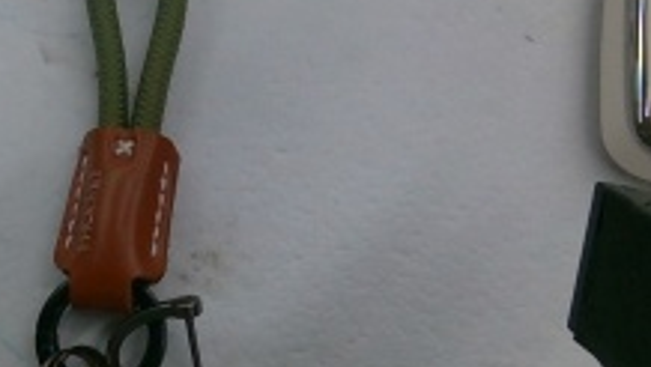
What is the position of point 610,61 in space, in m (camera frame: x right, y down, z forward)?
(0.068, -0.030, 0.174)

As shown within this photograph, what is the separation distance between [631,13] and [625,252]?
10.0 cm

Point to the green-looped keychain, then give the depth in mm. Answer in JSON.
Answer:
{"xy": [123, 183], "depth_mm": 133}

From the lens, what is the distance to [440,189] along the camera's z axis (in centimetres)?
16.2

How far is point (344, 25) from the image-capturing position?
17.2 cm

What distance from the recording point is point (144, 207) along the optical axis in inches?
5.23

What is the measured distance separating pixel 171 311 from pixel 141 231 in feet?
0.058

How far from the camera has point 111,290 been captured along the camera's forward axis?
128 millimetres

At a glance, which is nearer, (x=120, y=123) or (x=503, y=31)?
(x=120, y=123)

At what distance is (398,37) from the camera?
174 mm

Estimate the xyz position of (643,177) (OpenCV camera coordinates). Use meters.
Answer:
(0.073, -0.002, 0.167)

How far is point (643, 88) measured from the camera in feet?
0.550

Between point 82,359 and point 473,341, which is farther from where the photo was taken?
point 473,341

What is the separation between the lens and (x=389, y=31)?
0.174 metres

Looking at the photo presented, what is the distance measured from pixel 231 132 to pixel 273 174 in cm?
1.4

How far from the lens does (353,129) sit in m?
0.163

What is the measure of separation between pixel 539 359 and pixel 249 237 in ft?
0.226

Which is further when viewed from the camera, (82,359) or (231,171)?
(231,171)
